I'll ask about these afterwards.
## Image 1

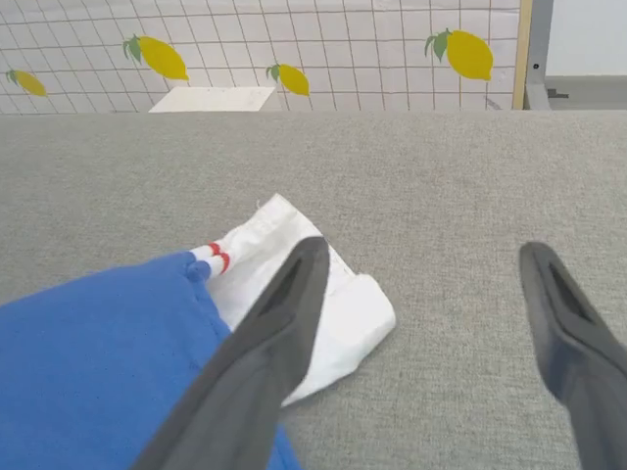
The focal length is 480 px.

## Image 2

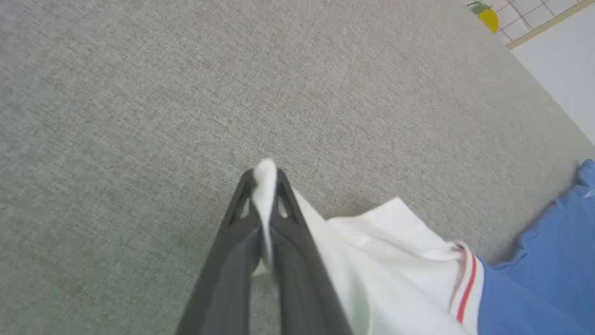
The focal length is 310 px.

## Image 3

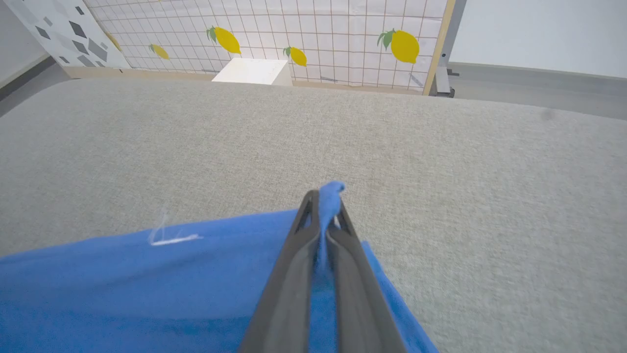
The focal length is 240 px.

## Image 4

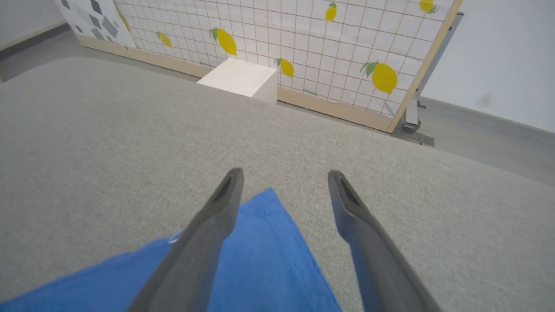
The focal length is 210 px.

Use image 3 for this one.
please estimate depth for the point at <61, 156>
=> 28.2 centimeters.
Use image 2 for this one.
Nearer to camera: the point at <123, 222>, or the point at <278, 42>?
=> The point at <123, 222>.
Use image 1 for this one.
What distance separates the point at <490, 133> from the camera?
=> 34.3 centimeters.
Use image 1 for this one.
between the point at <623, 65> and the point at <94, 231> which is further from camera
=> The point at <623, 65>.
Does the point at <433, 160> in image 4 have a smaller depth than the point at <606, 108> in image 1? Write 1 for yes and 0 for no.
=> 1
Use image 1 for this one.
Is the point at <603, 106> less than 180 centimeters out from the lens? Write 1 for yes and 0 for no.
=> 1
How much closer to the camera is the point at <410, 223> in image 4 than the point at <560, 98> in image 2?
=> 94.1 centimeters.
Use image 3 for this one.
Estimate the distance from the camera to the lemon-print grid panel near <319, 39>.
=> 74.5 centimeters.
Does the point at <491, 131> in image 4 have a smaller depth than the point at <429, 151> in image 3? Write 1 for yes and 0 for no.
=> 0
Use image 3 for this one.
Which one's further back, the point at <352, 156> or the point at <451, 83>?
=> The point at <451, 83>.
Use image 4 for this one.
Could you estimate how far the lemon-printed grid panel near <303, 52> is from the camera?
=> 72.9 centimeters.
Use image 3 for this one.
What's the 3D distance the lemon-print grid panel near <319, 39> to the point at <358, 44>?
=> 12.1 centimeters.
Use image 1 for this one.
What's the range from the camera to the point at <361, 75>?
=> 89.5 centimeters.
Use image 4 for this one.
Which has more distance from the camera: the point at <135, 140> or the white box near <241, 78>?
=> The white box near <241, 78>.
